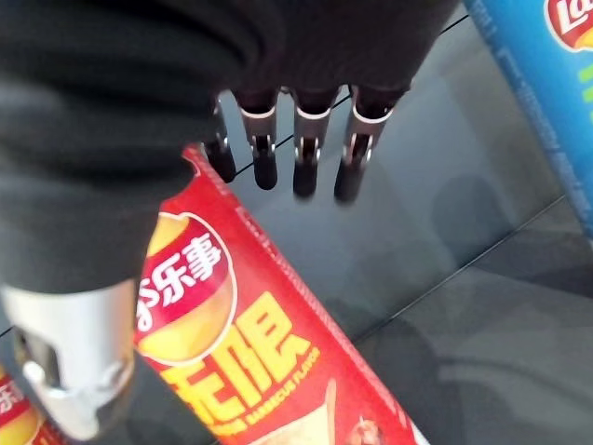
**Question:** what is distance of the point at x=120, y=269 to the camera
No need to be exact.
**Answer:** Roughly 6 cm

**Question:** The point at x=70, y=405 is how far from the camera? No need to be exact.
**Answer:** Roughly 6 cm

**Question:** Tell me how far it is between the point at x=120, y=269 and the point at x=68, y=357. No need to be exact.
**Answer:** Roughly 2 cm

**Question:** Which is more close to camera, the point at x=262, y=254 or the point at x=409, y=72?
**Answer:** The point at x=409, y=72

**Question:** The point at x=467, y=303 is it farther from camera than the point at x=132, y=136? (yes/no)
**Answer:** Yes

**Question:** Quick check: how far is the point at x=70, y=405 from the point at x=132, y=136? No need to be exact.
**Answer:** Roughly 6 cm

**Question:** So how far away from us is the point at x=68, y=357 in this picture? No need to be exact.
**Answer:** Roughly 6 cm

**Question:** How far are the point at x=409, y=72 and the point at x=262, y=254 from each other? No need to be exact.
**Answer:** Roughly 7 cm

